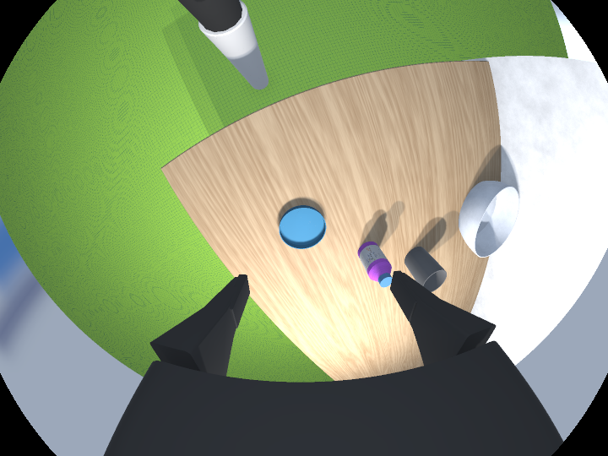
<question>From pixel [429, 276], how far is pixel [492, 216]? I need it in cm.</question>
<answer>37 centimeters.</answer>
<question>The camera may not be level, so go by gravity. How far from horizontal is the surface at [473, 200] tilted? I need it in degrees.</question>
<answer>77°.</answer>
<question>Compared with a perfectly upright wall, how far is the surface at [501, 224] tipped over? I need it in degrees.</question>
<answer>10°.</answer>
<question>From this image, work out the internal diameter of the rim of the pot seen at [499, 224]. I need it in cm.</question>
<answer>22 centimeters.</answer>
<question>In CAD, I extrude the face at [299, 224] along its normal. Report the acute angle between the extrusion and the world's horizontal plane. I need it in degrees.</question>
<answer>90°.</answer>
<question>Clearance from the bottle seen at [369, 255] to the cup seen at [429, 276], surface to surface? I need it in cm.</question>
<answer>10 centimeters.</answer>
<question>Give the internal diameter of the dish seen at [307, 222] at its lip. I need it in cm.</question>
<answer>10 centimeters.</answer>
